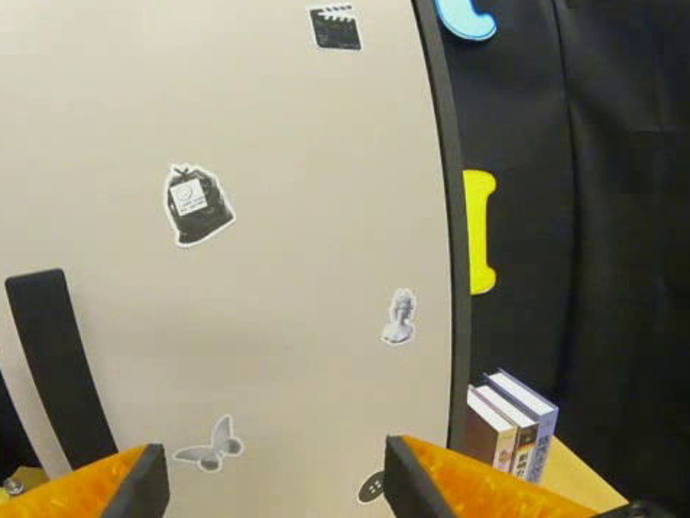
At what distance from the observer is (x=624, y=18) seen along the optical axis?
0.76 meters

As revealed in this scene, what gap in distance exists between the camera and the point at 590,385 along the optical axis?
1.05 meters

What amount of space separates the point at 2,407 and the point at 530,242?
1.19m

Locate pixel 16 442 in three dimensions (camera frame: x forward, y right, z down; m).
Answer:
(0.740, -0.658, 0.450)

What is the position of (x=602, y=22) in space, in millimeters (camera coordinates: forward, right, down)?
(819, 604, -585)

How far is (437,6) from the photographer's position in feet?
2.83

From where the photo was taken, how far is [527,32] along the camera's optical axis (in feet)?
3.02

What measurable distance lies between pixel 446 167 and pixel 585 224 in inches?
31.15

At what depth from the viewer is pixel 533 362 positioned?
3.591ft

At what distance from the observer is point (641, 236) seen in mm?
895

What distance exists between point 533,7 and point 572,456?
108.5 cm

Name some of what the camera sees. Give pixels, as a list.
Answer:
- dark vertical handle (60,366)
- clapperboard (334,28)
- shoe cabinet door (201,243)

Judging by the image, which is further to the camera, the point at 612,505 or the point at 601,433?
the point at 601,433

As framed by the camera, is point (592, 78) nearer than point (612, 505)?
No

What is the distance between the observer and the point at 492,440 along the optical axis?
56.4cm

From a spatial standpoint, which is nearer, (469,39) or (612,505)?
(612,505)

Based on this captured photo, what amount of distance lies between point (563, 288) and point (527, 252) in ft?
0.51

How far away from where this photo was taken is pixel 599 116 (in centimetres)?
92.5
